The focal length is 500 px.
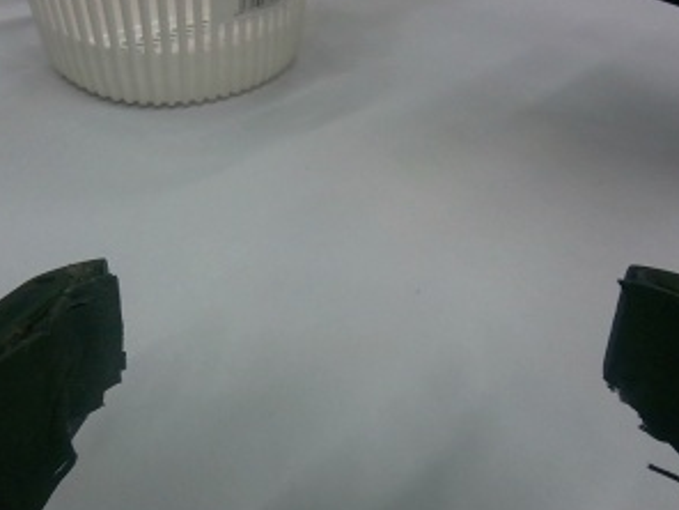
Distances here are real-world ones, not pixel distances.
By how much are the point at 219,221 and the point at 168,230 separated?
0.021m

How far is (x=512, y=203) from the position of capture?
245mm

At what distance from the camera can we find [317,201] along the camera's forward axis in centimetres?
22.6

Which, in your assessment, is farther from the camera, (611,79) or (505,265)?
(611,79)

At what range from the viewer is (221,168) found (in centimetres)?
23.1

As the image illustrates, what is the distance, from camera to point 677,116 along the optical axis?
0.337 meters

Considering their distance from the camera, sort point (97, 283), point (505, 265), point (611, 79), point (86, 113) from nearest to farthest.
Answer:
point (97, 283) < point (505, 265) < point (86, 113) < point (611, 79)

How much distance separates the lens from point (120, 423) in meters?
0.143

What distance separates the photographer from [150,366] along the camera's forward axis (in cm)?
15.7

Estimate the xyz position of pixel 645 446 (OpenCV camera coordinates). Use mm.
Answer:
(100, 63, 166)

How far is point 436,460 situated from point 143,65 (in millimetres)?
216

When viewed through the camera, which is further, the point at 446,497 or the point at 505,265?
the point at 505,265

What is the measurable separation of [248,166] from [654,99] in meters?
0.288

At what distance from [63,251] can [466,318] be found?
0.511 feet

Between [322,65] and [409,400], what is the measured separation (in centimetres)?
22.8

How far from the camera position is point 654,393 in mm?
80

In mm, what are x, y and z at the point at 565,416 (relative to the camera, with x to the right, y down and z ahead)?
(75, 54, 169)

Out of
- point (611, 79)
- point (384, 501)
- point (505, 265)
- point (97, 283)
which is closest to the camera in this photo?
point (97, 283)

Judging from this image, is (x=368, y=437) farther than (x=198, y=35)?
No

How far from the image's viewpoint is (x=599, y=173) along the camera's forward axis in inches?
10.87

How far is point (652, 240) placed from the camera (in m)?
0.242

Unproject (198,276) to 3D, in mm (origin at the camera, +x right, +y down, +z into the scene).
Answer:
(-53, 8, 185)

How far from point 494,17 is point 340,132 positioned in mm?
234
